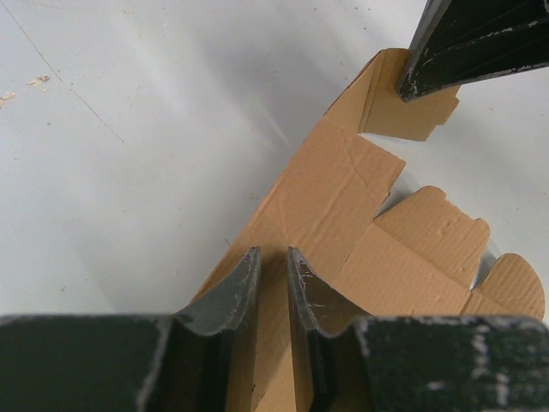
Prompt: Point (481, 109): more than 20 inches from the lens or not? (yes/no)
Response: no

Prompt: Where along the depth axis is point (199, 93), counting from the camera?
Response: 10.8 inches

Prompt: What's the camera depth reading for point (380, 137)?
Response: 10.9 inches

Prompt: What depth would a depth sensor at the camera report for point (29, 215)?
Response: 9.5 inches

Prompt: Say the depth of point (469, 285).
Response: 9.8 inches

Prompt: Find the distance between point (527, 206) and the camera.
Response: 10.7 inches

